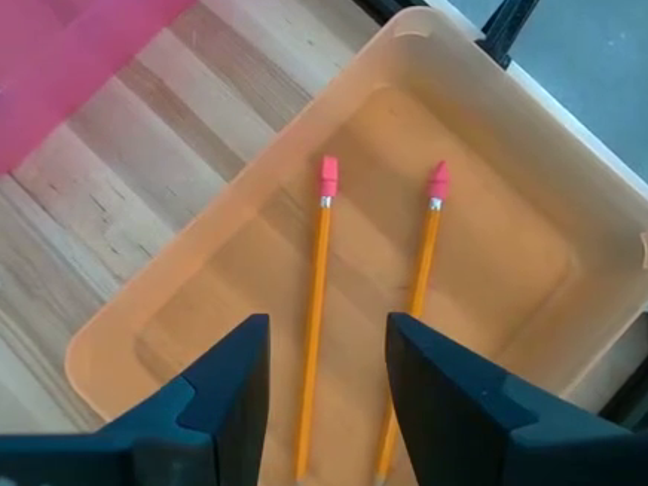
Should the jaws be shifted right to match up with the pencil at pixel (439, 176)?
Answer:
yes
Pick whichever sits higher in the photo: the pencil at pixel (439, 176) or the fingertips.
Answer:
the pencil at pixel (439, 176)
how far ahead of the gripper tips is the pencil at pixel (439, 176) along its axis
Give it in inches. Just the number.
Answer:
7.5
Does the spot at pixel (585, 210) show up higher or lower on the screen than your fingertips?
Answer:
higher
